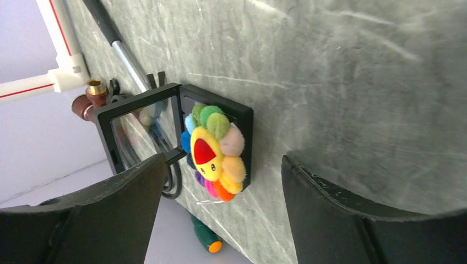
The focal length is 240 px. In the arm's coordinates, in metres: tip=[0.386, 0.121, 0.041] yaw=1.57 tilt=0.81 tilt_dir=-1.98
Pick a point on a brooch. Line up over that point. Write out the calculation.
Brooch: at (215, 151)
Spot straight below the gripper: (229, 157)
Error right in the picture ≈ -0.010 m
Error up in the picture ≈ 0.001 m
Picture right, in the arm's axes = (cos(yaw), sin(yaw)) = (cos(1.57), sin(1.57)) = (0.001, 1.000)
Picture up, in the arm's axes = (-sin(yaw), cos(yaw)) = (-1.000, 0.001)
Move = error right × picture right + error up × picture up = -0.010 × (0.001, 1.000) + 0.001 × (-1.000, 0.001) = (-0.001, -0.010) m
Goal = tip + move = (0.386, 0.121) + (-0.001, -0.010) = (0.385, 0.111) m
Distance to move = √((-0.001)² + (-0.010)²) = 0.010 m
Lined up already (within 0.02 m)? 0.010 < 0.02, so yes
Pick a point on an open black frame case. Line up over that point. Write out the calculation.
Open black frame case: at (165, 121)
Spot straight below the gripper: (229, 157)
Error right in the picture ≈ -0.112 m
Error up in the picture ≈ -0.029 m (measured in the arm's xy plane; from this camera angle, the point appears above the landing spot)
Picture right, in the arm's axes = (cos(yaw), sin(yaw)) = (cos(1.57), sin(1.57)) = (0.001, 1.000)
Picture up, in the arm's axes = (-sin(yaw), cos(yaw)) = (-1.000, 0.001)
Move = error right × picture right + error up × picture up = -0.112 × (0.001, 1.000) + (-0.029) × (-1.000, 0.001) = (0.029, -0.112) m
Goal = tip + move = (0.386, 0.121) + (0.029, -0.112) = (0.415, 0.009) m
Distance to move = √(0.029² + (-0.112)²) = 0.116 m
Lined up already (within 0.02 m)? 0.116 ≥ 0.02, so no
